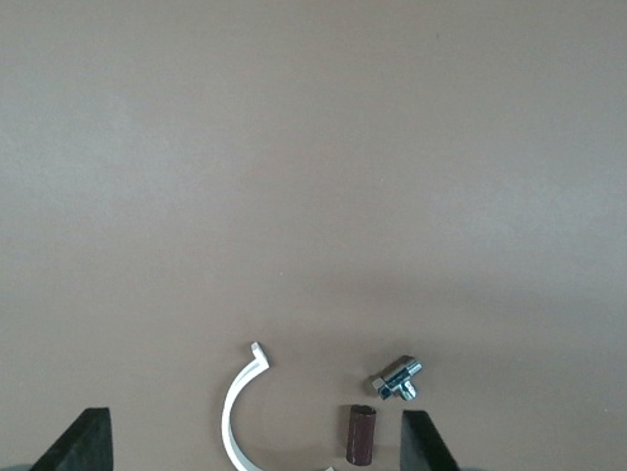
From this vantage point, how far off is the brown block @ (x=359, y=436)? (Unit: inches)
21.5 in

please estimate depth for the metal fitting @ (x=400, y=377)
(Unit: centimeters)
55.4 cm

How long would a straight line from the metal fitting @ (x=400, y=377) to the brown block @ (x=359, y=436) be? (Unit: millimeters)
80 mm

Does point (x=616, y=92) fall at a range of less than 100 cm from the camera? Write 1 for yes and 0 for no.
1

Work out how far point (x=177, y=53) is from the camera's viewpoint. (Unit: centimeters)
53.1 cm

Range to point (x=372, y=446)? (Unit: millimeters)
572 mm

